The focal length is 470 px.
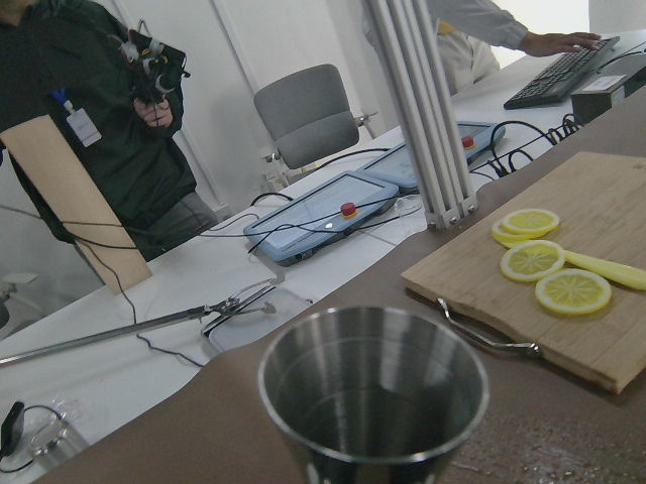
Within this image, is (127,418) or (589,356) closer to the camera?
(589,356)

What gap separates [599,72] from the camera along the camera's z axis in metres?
1.19

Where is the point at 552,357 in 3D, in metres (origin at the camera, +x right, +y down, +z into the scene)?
(0.181, 0.089, 0.371)

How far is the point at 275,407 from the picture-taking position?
0.20m

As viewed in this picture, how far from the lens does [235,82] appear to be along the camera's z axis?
7.734ft

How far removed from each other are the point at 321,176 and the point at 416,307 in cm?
75.7

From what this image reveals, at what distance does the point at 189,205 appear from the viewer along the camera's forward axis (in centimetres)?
140.3

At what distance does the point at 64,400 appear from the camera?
74.5cm

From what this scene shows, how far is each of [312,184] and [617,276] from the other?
0.85 metres

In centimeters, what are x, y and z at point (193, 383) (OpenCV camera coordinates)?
(-14.0, 15.0, 50.5)

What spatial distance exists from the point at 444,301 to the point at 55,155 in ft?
2.70

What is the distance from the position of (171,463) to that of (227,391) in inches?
3.27

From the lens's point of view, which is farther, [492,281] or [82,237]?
[82,237]

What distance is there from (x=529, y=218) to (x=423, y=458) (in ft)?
1.33

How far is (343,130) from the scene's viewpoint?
2.29 m

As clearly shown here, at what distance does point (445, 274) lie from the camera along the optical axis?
19.51 inches

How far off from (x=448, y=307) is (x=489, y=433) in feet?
0.46

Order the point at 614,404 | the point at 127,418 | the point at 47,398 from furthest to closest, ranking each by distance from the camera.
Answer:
the point at 47,398 → the point at 127,418 → the point at 614,404

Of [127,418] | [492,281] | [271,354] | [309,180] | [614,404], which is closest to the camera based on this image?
[271,354]

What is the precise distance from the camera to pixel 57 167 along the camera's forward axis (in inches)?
36.35

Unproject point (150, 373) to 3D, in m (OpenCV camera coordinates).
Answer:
(-0.270, 0.202, 0.733)

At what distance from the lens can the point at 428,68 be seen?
0.52 meters

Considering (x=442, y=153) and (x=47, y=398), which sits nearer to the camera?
(x=442, y=153)
